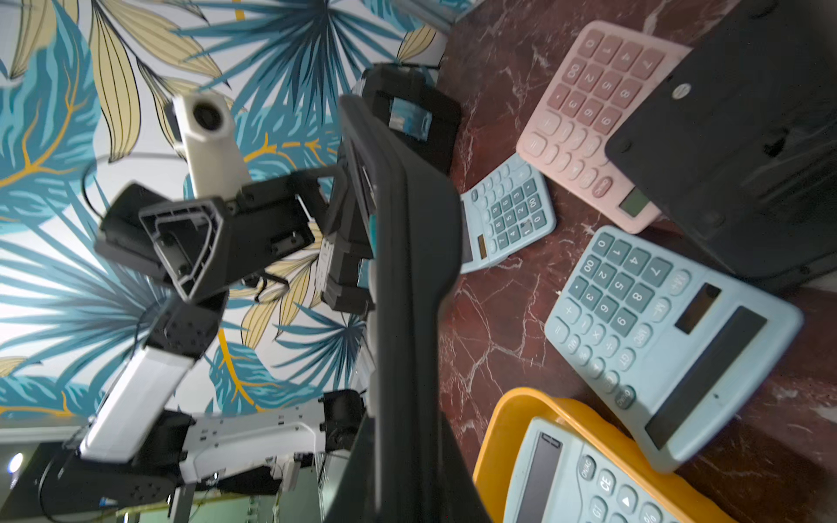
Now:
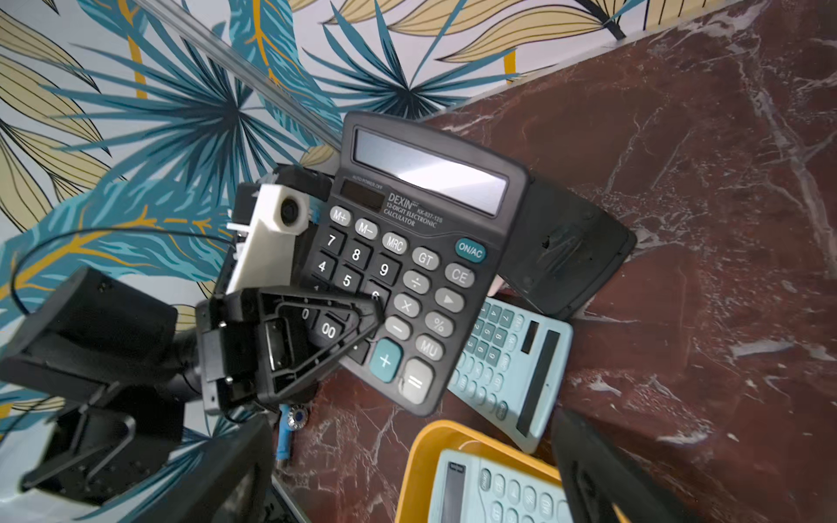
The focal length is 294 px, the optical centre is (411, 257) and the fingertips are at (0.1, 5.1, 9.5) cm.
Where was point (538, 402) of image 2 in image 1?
[692, 412]
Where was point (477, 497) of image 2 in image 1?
[574, 482]
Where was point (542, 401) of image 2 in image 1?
[702, 416]
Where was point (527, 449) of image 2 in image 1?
[658, 466]
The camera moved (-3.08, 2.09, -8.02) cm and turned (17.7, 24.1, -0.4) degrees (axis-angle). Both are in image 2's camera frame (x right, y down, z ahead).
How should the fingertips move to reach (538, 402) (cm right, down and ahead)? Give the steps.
Match in image 1: (692, 412)
Lens distortion: small
Corrected for the turn = (692, 412) rotated by (-17.7, -24.1, 0.4) degrees = (545, 489)
Parallax in y = 489 − 402 = 87 px
Pixels from centre = 489 − 257 = 232 px
Depth = (focal length × move down − pixels from centre × move ahead) ÷ parallax = (294 × 2.09 − 232 × (-8.02)) ÷ 87 = (614.46 − (-1860.64)) ÷ 87 = 2475.1 ÷ 87 = 28.4 cm
Right of the camera ≈ 12.3 cm
Down from the camera ≈ 13.1 cm
From the fingertips = (right, down, depth) − fingertips = (12.3, 13.1, 28.4) − (0.1, 5.1, 9.5) = (12.2, 8.0, 18.9) cm
Between the fingers? no
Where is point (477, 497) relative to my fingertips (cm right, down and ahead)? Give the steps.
Match in image 1: (574, 482)
Lens distortion: small
Corrected for the turn = (574, 482) rotated by (-17.7, -24.1, 0.4) degrees = (461, 619)
Parallax in y = 619 − 497 = 122 px
Pixels from centre = 619 − 257 = 362 px
Depth = (focal length × move down − pixels from centre × move ahead) ÷ parallax = (294 × 2.09 − 362 × (-8.02)) ÷ 122 = (614.46 − (-2903.24)) ÷ 122 = 3517.7 ÷ 122 = 28.8 cm
Right of the camera ≈ 6.5 cm
Down from the camera ≈ 22.0 cm
From the fingertips = (right, down, depth) − fingertips = (6.5, 22.0, 28.8) − (0.1, 5.1, 9.5) = (6.4, 16.9, 19.3) cm
Between the fingers? no
